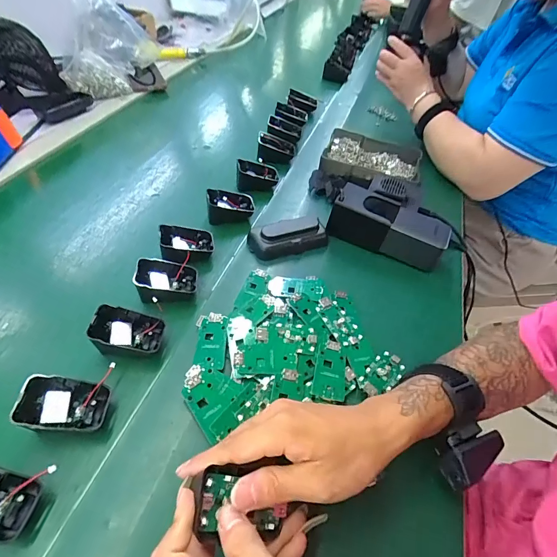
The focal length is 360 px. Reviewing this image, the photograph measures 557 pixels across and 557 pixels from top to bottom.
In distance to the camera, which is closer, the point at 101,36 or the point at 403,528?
the point at 403,528

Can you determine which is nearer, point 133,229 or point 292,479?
point 292,479

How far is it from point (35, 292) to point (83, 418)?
18.17 inches

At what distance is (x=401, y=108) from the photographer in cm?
76.9

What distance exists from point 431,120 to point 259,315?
1.619 ft

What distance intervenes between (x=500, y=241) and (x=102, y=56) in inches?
35.63

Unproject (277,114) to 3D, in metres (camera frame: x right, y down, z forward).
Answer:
(-0.002, -0.328, 0.729)

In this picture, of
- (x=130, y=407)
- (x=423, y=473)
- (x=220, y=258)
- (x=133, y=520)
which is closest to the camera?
(x=133, y=520)

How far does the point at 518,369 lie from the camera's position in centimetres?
33.3

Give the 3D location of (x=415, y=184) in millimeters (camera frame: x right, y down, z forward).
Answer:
(210, -145, 560)

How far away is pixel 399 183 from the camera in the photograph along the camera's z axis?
54.1cm

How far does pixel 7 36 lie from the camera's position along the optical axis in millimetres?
720

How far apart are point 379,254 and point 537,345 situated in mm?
221

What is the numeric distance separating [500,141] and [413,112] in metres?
0.17

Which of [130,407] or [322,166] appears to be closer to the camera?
[130,407]

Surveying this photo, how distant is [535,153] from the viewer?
1.896 ft

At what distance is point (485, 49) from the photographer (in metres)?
0.78

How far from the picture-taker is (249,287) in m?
0.44

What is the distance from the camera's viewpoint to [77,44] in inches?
29.88

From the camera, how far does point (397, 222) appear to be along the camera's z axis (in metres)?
0.47

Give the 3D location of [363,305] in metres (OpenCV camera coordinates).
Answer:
(0.104, 0.033, 0.447)

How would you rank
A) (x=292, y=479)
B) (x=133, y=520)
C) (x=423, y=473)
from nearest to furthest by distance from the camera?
(x=292, y=479)
(x=133, y=520)
(x=423, y=473)

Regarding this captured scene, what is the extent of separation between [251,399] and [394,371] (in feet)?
0.51
